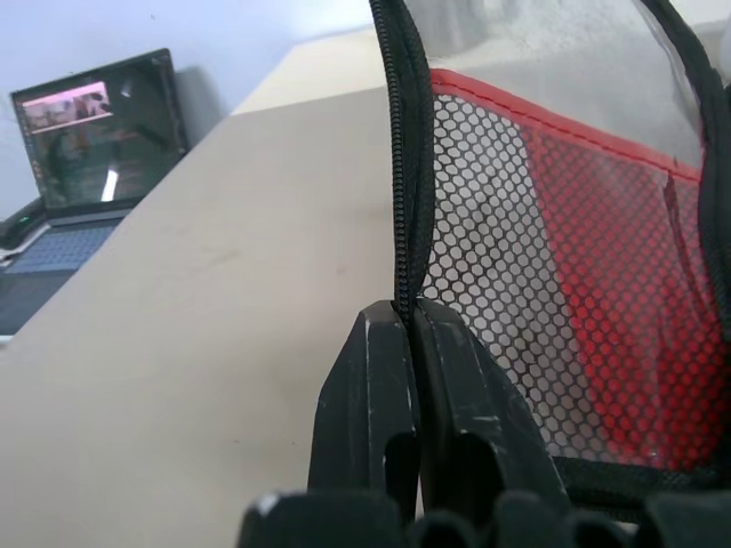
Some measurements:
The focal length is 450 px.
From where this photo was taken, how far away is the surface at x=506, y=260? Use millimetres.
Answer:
~116 millimetres
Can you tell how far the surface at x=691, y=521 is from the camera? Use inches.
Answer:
~2.1 inches
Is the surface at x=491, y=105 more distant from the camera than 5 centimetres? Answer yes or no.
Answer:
yes
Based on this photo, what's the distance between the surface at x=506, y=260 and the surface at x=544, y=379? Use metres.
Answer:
~0.031 metres
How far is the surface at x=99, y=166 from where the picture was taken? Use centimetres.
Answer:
~83.8 centimetres
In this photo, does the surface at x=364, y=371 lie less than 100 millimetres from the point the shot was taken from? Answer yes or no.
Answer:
yes
